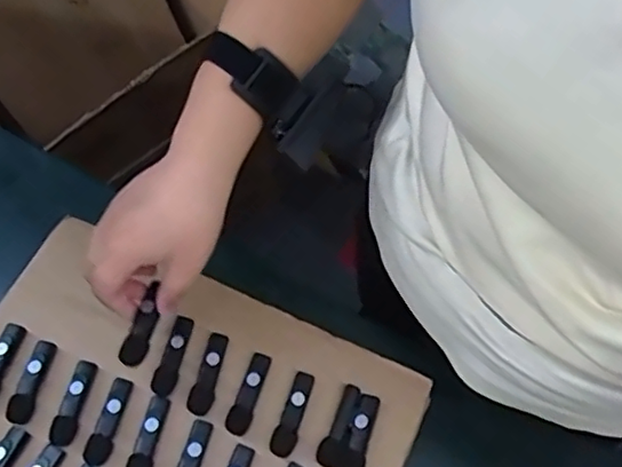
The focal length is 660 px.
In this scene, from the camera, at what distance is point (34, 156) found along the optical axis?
2.300 feet

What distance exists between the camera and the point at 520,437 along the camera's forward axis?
67.4 centimetres

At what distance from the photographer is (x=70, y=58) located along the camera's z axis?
102.8 cm

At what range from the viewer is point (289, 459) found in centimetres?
49.5

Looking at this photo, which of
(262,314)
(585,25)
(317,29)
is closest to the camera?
(585,25)

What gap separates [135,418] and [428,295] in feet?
0.786

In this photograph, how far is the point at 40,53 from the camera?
98.7cm

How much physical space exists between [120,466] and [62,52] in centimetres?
73.3

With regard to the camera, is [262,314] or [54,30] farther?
[54,30]

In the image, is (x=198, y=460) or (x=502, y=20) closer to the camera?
(x=502, y=20)

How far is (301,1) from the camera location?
16.43 inches

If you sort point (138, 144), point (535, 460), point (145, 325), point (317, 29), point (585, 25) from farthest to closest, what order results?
1. point (138, 144)
2. point (535, 460)
3. point (145, 325)
4. point (317, 29)
5. point (585, 25)

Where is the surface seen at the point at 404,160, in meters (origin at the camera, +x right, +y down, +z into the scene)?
(0.063, -0.049, 0.449)

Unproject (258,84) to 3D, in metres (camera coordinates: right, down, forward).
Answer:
(-0.034, -0.097, 0.428)

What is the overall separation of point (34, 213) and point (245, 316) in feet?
0.897

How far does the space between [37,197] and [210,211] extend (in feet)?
1.046

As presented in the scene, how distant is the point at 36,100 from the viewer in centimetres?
102.0

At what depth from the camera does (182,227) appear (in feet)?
1.447

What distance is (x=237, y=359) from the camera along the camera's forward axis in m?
0.526

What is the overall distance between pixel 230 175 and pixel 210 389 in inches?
6.93

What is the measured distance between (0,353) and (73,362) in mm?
58

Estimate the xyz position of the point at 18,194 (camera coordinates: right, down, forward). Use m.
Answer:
(-0.301, -0.041, 0.675)

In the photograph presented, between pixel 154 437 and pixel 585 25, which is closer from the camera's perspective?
pixel 585 25
